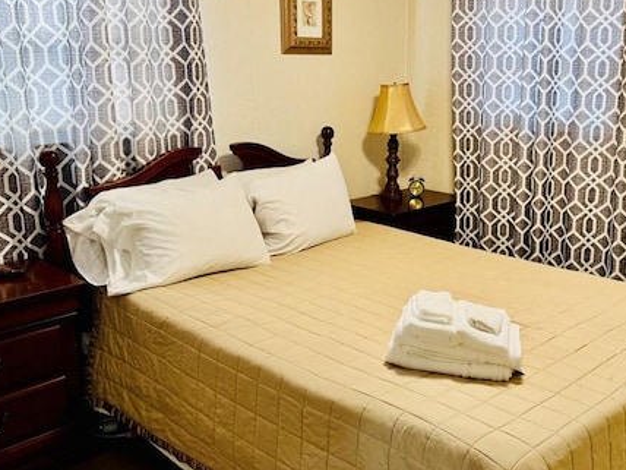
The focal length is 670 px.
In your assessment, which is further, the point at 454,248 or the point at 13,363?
the point at 454,248

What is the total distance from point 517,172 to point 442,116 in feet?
2.21

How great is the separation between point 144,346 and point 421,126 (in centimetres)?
218

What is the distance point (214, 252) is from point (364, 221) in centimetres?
122

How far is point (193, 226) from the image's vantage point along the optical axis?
2713 mm

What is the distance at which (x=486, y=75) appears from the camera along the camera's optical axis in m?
3.77

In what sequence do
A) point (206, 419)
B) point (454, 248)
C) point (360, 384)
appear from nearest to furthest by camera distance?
point (360, 384) → point (206, 419) → point (454, 248)

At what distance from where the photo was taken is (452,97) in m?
3.99

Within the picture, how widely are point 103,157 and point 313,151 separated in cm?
131

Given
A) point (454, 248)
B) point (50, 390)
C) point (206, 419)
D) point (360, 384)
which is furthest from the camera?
point (454, 248)

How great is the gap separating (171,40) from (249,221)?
2.99 ft

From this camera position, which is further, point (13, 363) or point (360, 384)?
point (13, 363)

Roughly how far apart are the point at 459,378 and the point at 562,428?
323mm

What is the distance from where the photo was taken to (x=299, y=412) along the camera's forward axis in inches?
74.9

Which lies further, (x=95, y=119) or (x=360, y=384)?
(x=95, y=119)

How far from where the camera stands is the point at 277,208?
312 centimetres

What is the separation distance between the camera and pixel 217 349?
2186 millimetres

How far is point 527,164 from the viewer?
3669mm

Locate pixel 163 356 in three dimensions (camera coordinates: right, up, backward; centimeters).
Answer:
(-52, -42, -239)

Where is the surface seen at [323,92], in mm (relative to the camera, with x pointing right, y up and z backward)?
(65, 823, -3844)

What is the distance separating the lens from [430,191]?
170 inches

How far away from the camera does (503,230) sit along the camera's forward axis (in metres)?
3.83

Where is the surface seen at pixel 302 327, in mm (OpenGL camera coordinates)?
(-34, -304, -2259)
